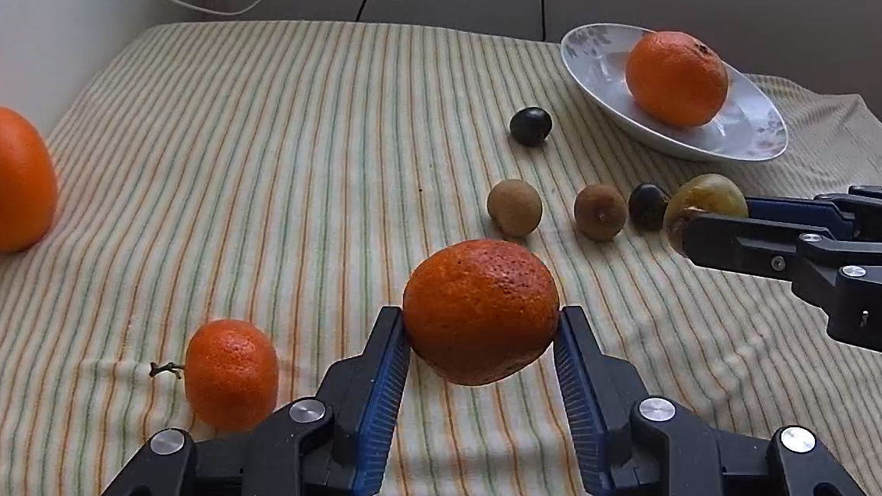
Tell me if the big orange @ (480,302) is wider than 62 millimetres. no
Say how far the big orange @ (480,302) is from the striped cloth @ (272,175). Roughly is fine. approximately 163 millimetres
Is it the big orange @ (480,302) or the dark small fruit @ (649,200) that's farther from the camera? the dark small fruit
